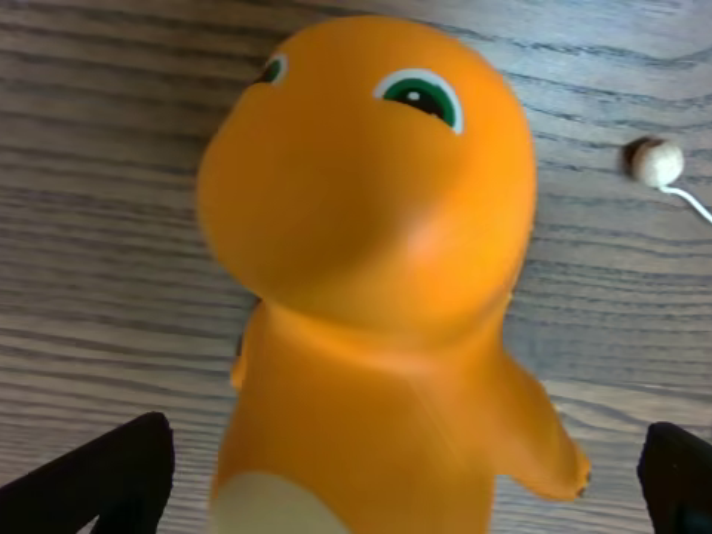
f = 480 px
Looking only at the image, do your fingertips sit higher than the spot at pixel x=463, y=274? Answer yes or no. no
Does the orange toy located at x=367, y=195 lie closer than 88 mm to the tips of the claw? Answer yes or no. yes
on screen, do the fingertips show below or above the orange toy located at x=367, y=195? below
